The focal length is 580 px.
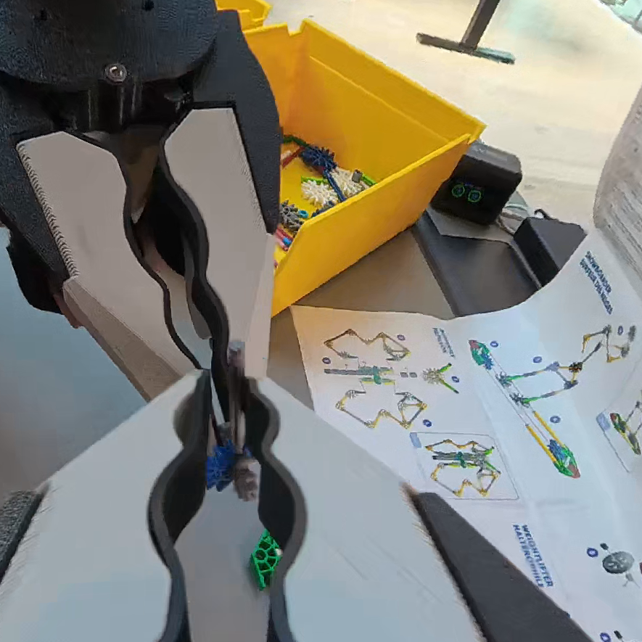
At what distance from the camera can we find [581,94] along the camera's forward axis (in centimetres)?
364.1

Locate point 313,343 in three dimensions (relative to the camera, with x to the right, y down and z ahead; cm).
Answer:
(-1.1, 2.3, 46.6)

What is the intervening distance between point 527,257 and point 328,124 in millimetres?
246

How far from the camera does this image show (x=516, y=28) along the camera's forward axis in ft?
13.784

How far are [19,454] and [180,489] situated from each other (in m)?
0.266

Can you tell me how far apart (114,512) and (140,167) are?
5.75 inches

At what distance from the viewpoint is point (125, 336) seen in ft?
0.502

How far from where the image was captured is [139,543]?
0.078m

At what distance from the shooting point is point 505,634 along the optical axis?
2.79 inches

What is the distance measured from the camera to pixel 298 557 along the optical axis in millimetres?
79

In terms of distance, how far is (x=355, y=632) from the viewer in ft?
0.223

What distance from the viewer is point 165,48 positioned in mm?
183

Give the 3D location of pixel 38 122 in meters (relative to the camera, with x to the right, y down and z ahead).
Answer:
(-0.079, -0.052, 0.165)
